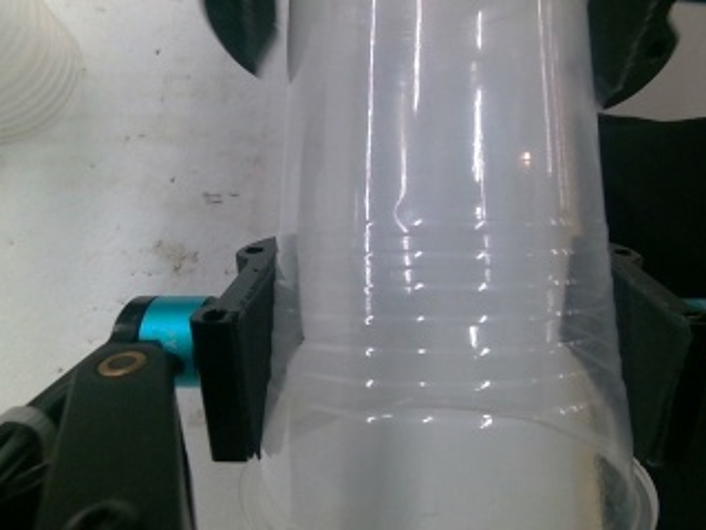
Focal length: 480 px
In this image, the depth of the surface at (x=27, y=43) is roughly 209 millimetres.
In camera coordinates, the surface at (x=616, y=312) has a depth of 79 millimetres.
The distance separating the surface at (x=616, y=312) and the surface at (x=38, y=197) is roughly 241 millimetres.
The surface at (x=144, y=80) is at a depth of 241 millimetres.
The depth of the surface at (x=107, y=374) is 69 millimetres.
The surface at (x=38, y=197) appears at a camera distance of 226 millimetres.
The straight-line distance between the surface at (x=23, y=58) and the surface at (x=107, y=374) is 201 millimetres.
